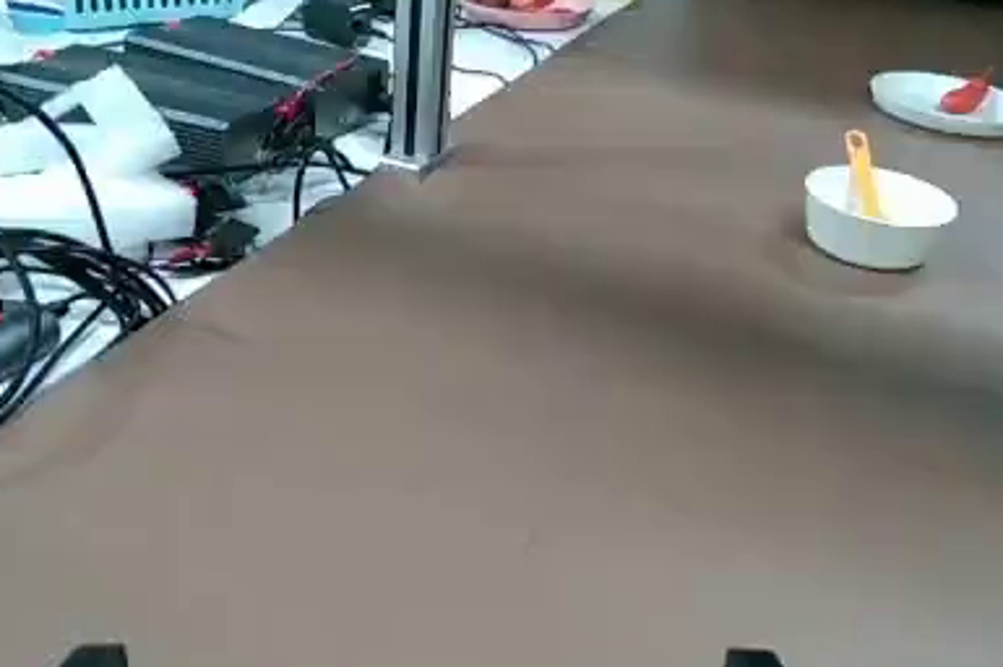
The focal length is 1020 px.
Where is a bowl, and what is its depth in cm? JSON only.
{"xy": [918, 209], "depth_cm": 83.2}
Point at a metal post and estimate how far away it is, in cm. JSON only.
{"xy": [425, 40], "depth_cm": 85.0}
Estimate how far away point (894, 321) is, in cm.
72.8
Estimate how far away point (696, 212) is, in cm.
86.7
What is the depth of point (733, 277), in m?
0.770
